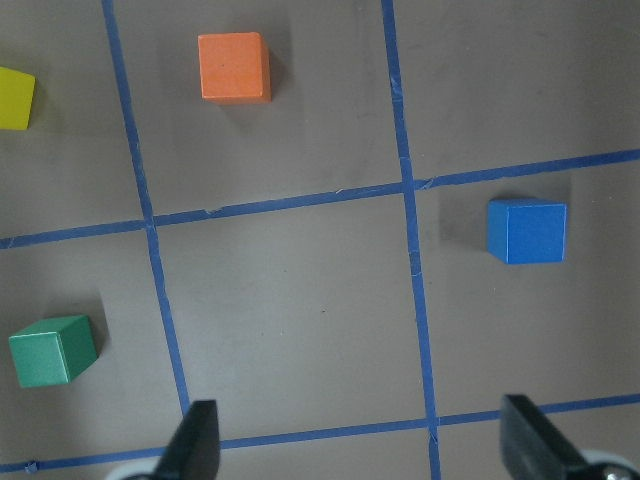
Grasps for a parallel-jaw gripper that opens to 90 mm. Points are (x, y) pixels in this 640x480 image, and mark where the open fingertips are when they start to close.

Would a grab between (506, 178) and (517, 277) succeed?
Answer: Yes

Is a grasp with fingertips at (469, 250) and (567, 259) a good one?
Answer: Yes

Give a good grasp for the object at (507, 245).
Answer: [[512, 178], [517, 277]]

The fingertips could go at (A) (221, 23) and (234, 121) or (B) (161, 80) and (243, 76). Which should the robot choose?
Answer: A

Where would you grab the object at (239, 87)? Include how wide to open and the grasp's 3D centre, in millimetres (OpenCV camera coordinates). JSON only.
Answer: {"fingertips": [[197, 74], [280, 72]], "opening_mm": 71, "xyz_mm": [-71, -142, 397]}

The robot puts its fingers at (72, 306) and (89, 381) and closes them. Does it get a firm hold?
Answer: Yes

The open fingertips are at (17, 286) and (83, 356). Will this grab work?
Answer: No

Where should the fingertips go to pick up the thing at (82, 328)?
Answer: [[55, 302], [68, 388]]

